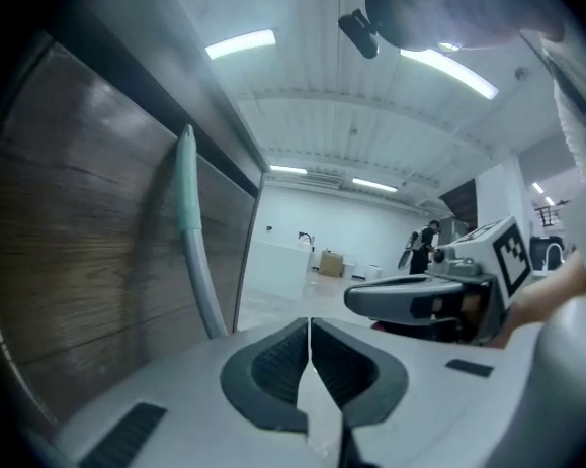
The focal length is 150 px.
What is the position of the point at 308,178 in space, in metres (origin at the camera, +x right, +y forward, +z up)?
(0.460, 4.656, 1.765)

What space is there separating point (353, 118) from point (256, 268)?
289.8cm

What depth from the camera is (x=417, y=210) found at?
156.75 inches

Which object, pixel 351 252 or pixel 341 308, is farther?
pixel 351 252

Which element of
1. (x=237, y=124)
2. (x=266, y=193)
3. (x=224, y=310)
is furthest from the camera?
(x=266, y=193)

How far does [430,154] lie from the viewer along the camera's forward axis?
2205 millimetres

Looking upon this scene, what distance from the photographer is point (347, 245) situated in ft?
15.298

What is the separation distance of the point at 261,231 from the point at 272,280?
12.159 ft

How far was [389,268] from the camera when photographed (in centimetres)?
429.4

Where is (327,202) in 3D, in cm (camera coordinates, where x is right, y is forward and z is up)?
(114.1, 496.7, 106.2)

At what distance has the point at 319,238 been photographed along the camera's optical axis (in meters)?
4.867

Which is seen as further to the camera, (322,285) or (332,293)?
(322,285)

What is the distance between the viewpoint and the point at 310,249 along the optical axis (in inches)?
80.49

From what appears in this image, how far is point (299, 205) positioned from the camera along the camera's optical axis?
5.136 m

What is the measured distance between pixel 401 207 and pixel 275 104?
449.4 cm

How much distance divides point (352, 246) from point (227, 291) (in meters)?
4.804

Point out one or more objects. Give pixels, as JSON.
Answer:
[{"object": "handle", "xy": [190, 219]}]

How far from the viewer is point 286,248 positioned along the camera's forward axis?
1715 mm
